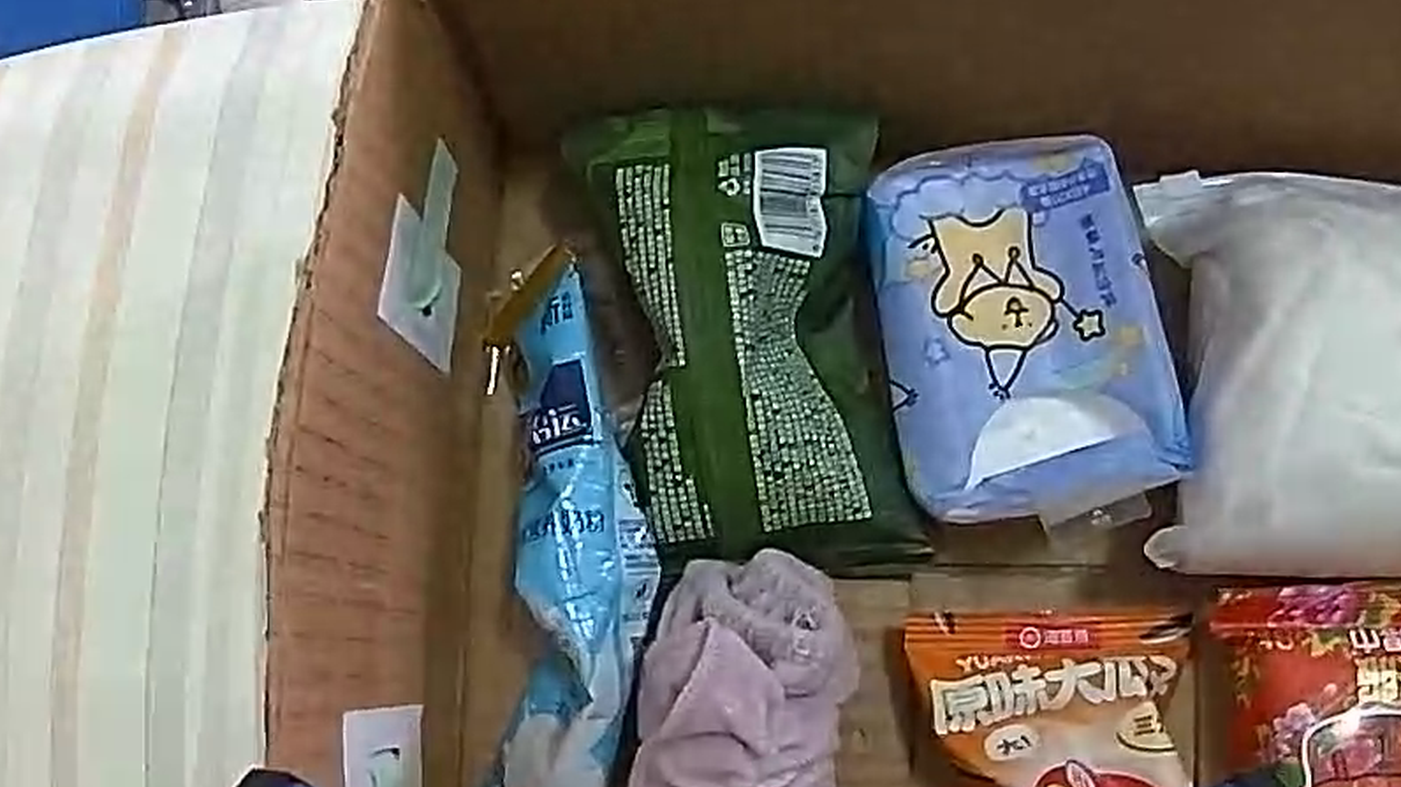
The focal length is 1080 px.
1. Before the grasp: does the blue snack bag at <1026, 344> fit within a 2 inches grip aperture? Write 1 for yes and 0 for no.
0
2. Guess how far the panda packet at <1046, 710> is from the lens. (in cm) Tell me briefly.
Along the camera's viewing axis, the panda packet at <1046, 710> is 25.9 centimeters out.
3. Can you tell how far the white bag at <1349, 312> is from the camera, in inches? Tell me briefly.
Seen from the camera, the white bag at <1349, 312> lies at a depth of 9.5 inches.
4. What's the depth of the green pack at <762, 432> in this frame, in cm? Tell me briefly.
From the lens, the green pack at <762, 432> is about 26.1 centimeters away.
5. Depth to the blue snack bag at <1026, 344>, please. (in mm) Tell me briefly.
From the lens, the blue snack bag at <1026, 344> is about 270 millimeters away.
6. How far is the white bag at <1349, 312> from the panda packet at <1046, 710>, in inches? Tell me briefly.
From the white bag at <1349, 312> to the panda packet at <1046, 710> it is 5.0 inches.
